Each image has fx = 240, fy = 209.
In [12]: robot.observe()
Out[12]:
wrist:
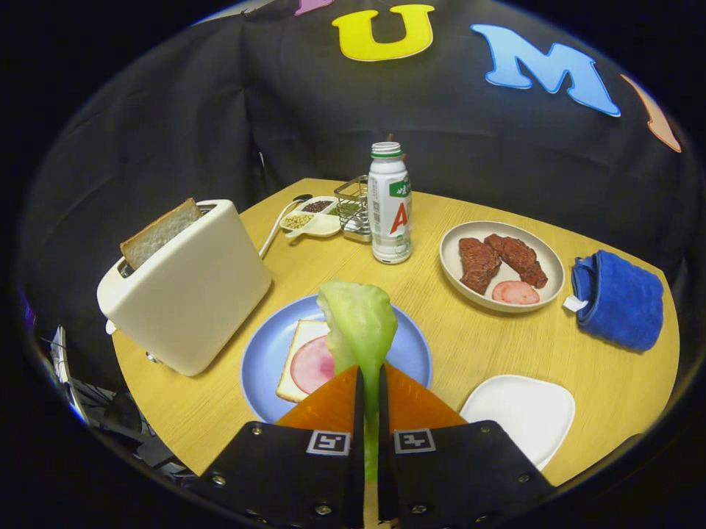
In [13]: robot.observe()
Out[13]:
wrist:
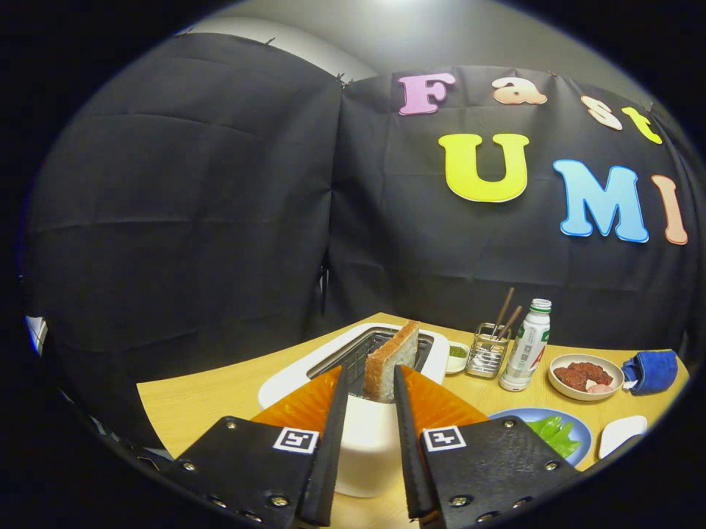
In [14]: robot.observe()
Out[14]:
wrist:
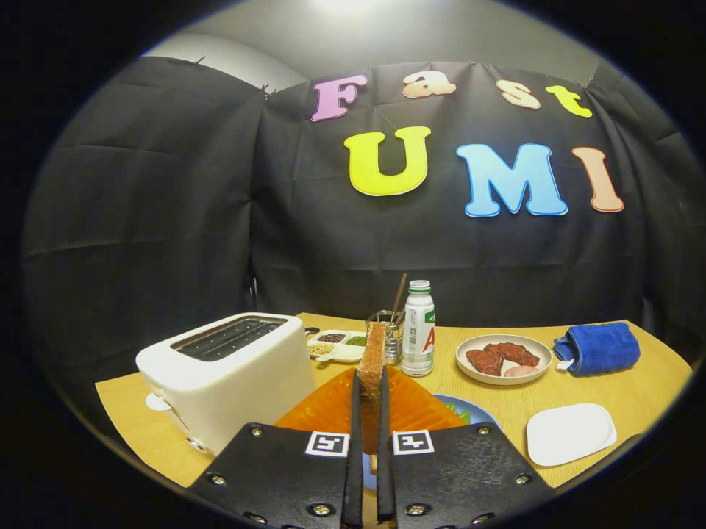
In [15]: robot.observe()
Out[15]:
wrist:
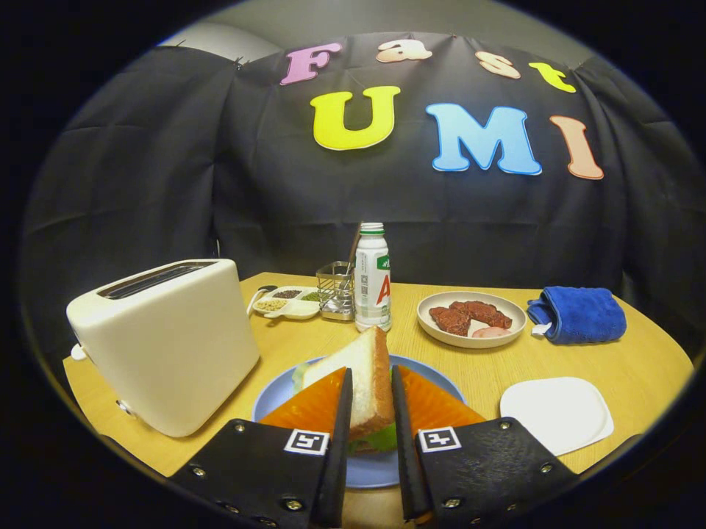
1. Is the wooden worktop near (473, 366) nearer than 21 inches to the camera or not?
yep
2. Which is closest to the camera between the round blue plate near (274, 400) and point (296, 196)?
the round blue plate near (274, 400)
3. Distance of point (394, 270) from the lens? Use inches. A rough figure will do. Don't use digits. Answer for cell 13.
thirty-two inches
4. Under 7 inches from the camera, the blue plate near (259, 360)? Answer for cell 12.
nope
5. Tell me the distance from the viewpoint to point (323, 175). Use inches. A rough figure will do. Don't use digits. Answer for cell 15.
twenty-eight inches
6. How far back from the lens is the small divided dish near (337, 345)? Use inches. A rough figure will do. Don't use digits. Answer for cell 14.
twenty-one inches
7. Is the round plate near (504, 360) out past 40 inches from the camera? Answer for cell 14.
nope
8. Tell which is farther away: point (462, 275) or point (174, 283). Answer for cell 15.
point (462, 275)
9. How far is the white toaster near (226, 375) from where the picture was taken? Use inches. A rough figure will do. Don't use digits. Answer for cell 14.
six inches
